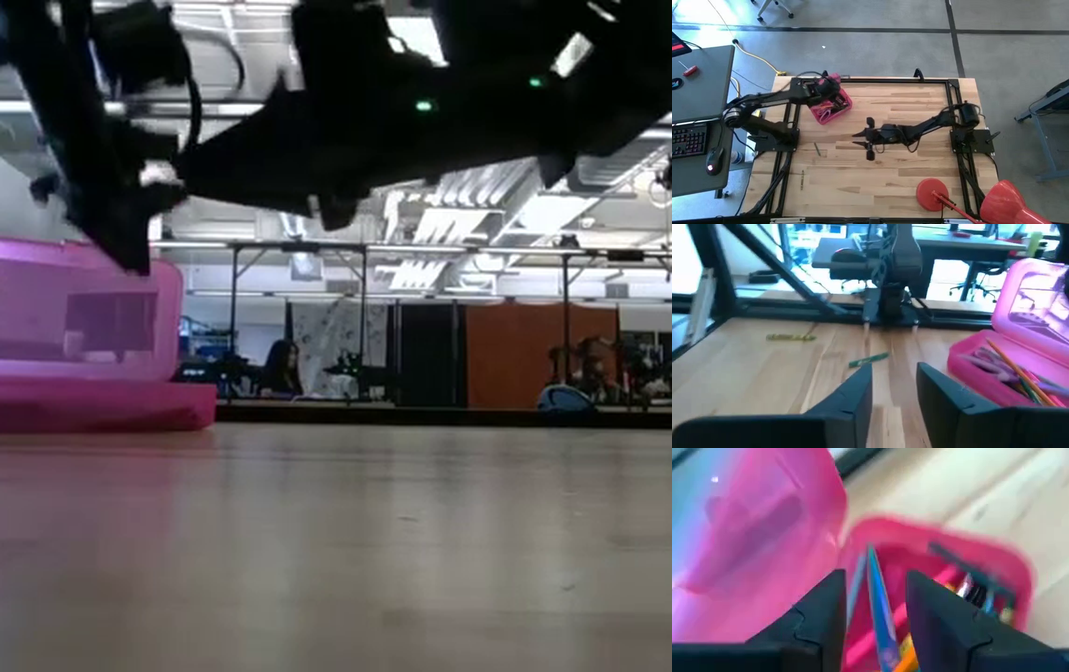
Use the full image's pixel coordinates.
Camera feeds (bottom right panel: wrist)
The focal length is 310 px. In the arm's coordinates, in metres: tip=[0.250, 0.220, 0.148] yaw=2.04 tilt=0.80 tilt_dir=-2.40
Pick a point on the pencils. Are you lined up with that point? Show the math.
Pencils: at (873, 587)
Going straight down, the gripper lands at: (917, 631)
Error right in the picture ≈ -0.032 m
Error up in the picture ≈ 0.035 m
Picture right, in the arm's axes = (cos(yaw), sin(yaw)) = (cos(2.04), sin(2.04)) = (-0.452, 0.892)
Picture up, in the arm's axes = (-sin(yaw), cos(yaw)) = (-0.892, -0.452)
Move = error right × picture right + error up × picture up = -0.032 × (-0.452, 0.892) + 0.035 × (-0.892, -0.452) = (-0.017, -0.044) m
Goal = tip + move = (0.250, 0.220) + (-0.017, -0.044) = (0.233, 0.176) m
Distance to move = √((-0.017)² + (-0.044)²) = 0.047 m
Lined up (within 0.02 m)? 0.047 ≥ 0.02, so no
